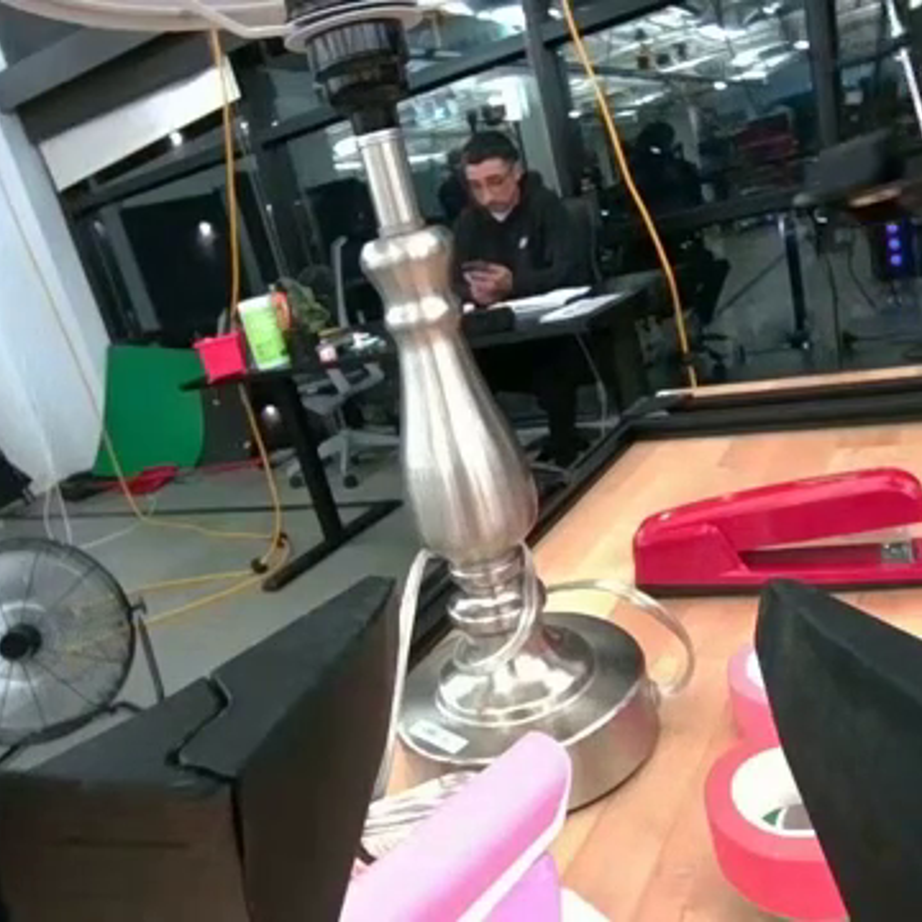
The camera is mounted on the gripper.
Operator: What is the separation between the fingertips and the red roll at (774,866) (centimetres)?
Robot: Distance is 20.6 cm.
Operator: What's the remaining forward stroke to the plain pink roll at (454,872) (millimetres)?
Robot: Still 91 mm.
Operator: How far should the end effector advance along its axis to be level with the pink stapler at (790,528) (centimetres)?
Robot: 33.9 cm in the pointing direction.
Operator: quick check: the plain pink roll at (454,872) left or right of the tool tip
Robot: Easy: left.
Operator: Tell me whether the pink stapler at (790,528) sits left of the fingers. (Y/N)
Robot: N
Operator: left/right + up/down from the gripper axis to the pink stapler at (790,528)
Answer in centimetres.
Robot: The gripper should go 15.5 cm to the right and 13.8 cm down.
